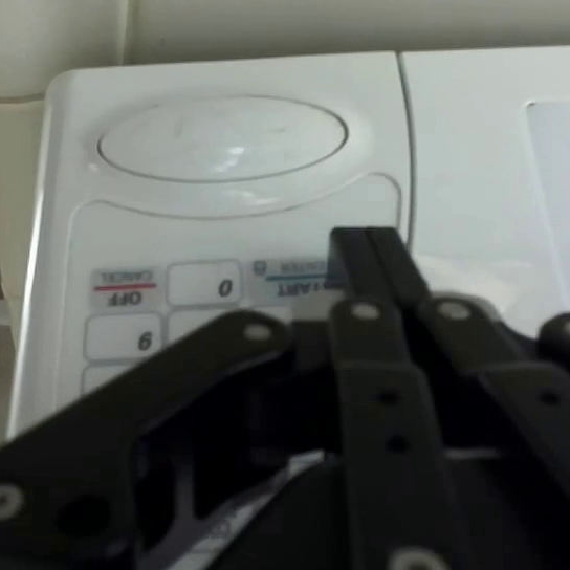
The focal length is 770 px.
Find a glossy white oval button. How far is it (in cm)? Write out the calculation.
Pixel: (233, 138)
Edges: (99, 148), (346, 131)
Apparent size = sqrt((346 - 99)**2 + (148 - 131)**2) = 248 px
True size ~ 6.4 cm
Depth = focal length * true size / apparent size = 770 * 6.4 / 248 = 19.9 cm
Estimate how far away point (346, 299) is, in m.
0.13
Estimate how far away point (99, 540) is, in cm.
8.8
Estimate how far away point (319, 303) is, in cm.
17.4
